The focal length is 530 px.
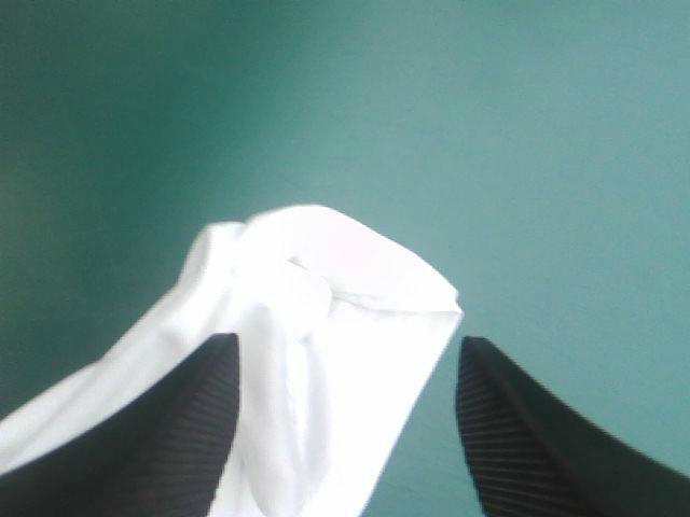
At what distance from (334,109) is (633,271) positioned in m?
0.15

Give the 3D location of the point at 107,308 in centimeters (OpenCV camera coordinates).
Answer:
(-9.7, 3.1, 22.1)

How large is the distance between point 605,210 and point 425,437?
12.6 centimetres

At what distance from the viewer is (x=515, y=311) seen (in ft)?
0.76

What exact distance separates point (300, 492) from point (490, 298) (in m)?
0.11

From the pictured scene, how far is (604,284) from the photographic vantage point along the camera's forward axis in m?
0.23

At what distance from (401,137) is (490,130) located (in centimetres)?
3.9

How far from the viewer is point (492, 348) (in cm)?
11.2

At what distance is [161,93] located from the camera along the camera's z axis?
0.752 feet

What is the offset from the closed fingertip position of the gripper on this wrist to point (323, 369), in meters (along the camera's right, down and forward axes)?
(-0.010, 0.026, 0.104)

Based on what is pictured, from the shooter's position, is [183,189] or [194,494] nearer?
[194,494]

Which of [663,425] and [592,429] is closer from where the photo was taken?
[592,429]

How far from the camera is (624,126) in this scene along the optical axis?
9.44 inches

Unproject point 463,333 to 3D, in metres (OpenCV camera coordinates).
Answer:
(0.051, 0.043, 0.230)

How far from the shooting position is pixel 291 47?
9.21 inches

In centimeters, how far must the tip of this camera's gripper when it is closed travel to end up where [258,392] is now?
10.6

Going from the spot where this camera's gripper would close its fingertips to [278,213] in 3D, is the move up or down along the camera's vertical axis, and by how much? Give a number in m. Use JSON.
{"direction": "up", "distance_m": 0.041}

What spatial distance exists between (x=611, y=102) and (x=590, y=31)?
34mm

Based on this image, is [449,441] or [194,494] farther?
[449,441]

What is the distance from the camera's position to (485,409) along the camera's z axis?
101 millimetres

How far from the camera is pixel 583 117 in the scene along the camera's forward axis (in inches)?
9.41

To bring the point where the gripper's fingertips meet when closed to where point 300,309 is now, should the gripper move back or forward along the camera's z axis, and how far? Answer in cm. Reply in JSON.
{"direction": "forward", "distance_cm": 10.4}

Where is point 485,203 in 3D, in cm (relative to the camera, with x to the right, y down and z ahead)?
(6.2, -1.3, 23.4)

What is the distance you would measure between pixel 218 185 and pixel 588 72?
171mm

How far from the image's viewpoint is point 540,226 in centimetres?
23.5
